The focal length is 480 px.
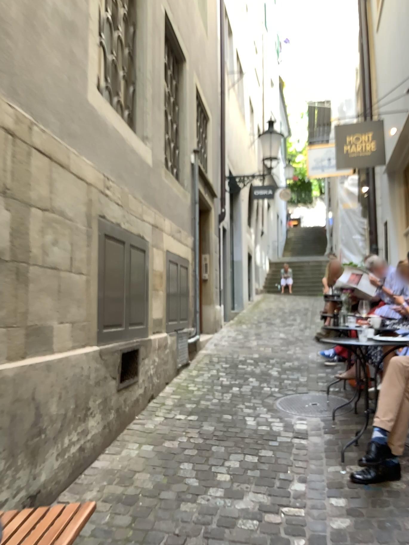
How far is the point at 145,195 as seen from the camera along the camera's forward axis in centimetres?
442

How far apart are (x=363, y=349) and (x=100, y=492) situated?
236cm

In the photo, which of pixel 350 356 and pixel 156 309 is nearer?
pixel 350 356

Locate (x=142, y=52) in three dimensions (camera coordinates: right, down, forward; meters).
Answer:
(-0.58, -2.06, 4.52)

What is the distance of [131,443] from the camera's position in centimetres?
335

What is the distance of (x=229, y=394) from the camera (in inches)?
182

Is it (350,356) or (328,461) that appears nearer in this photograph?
(328,461)

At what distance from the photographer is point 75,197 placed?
2.96 metres

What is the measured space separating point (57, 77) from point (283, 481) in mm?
2652

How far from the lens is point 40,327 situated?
8.18ft

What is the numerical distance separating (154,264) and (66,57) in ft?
6.99

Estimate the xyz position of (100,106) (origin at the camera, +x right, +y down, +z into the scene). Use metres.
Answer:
(-0.74, -1.19, 3.46)

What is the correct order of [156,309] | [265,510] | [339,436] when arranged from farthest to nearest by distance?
[156,309], [339,436], [265,510]

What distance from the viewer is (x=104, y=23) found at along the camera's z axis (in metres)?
3.90

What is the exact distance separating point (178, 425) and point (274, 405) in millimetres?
950

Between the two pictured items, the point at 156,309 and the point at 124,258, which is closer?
the point at 124,258

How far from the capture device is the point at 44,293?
2.54 meters

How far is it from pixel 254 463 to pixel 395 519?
0.93 meters

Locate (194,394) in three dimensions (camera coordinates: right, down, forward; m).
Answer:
(-0.10, 1.16, 4.62)

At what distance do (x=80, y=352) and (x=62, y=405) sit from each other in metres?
0.36

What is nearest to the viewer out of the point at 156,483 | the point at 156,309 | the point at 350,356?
the point at 156,483

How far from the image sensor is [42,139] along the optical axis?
2.55 meters

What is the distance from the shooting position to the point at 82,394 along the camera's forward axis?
2.93 metres
